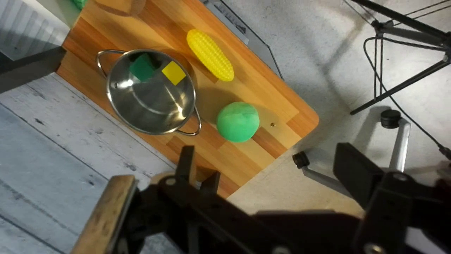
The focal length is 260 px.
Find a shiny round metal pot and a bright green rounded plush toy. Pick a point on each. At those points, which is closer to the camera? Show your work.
Shiny round metal pot: at (148, 105), depth ≈ 43.3 cm
Bright green rounded plush toy: at (238, 121), depth ≈ 36.9 cm
Compare the depths: 36.9 < 43.3
Closer: bright green rounded plush toy
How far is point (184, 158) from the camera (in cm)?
13.5
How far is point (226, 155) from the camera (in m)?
0.464
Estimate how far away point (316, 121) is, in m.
0.421
